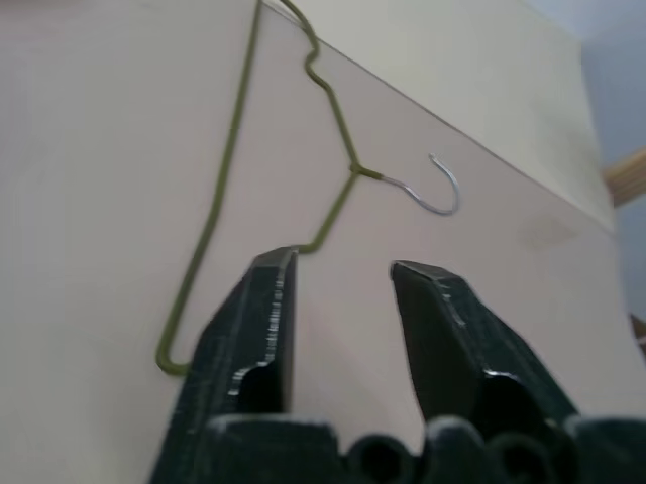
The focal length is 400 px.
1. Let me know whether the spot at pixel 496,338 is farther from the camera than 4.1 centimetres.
yes
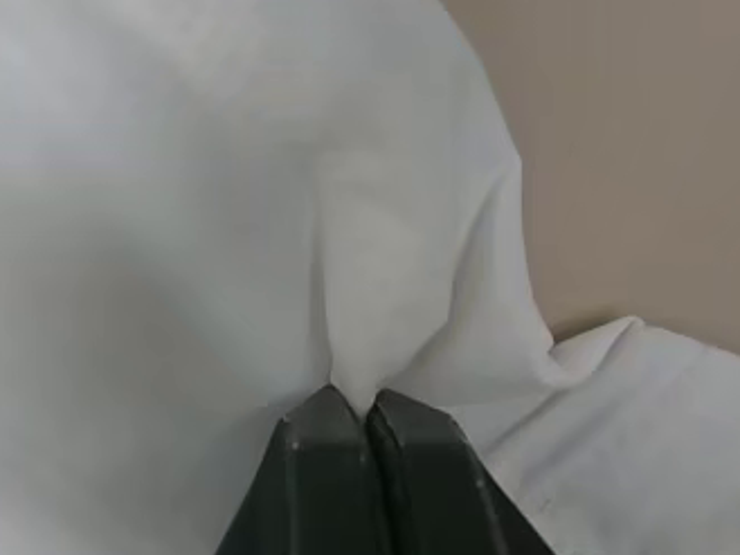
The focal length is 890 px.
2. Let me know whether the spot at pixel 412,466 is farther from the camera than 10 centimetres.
no
